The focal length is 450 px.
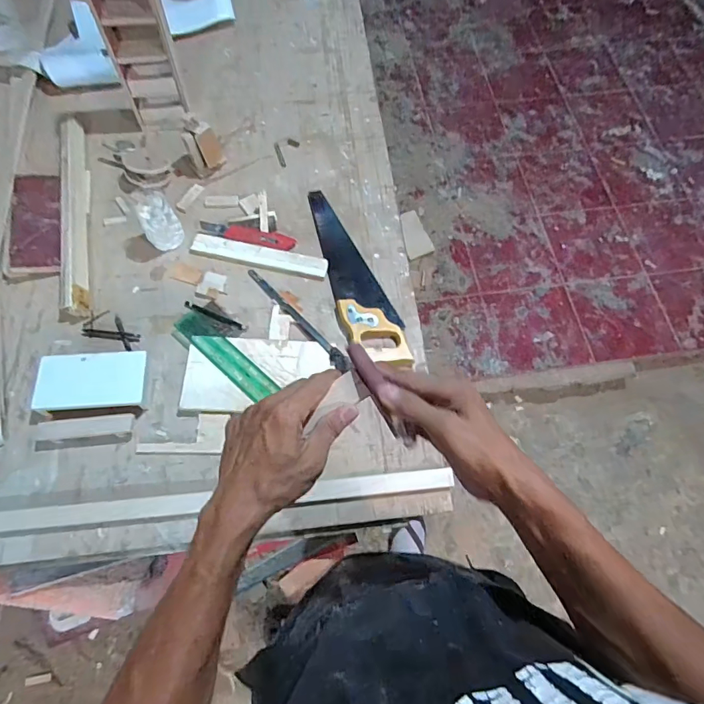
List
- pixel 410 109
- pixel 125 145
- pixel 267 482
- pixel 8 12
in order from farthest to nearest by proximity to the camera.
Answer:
pixel 410 109
pixel 8 12
pixel 125 145
pixel 267 482

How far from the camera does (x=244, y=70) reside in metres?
1.082

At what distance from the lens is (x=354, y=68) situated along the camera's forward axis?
1.095 metres

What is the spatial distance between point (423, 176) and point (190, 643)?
1.746m

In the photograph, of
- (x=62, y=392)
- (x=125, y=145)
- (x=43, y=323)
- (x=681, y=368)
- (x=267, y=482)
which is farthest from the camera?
(x=681, y=368)

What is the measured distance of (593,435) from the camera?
146.2 centimetres

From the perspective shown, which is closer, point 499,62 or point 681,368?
point 681,368

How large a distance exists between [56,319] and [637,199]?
200.8cm

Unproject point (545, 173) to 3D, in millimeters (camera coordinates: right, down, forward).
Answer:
(777, -719, 1788)

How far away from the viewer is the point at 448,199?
172.6 cm

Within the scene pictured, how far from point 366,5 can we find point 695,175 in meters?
1.734

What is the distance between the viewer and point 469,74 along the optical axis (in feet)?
6.827

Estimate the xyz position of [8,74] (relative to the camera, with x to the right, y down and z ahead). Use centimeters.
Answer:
(-76.9, -62.2, 99.7)

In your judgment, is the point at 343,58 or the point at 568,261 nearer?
the point at 343,58

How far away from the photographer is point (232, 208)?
900 millimetres

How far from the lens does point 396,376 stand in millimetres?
389

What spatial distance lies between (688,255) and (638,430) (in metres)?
0.711

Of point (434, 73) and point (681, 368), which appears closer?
point (681, 368)

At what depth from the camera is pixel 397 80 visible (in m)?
2.021

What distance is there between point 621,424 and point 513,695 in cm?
147.3

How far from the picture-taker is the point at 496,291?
154.0cm

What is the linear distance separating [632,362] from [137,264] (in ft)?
4.921

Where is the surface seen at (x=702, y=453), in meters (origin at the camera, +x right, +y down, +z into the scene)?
(1.132, 0.327, 1.439)
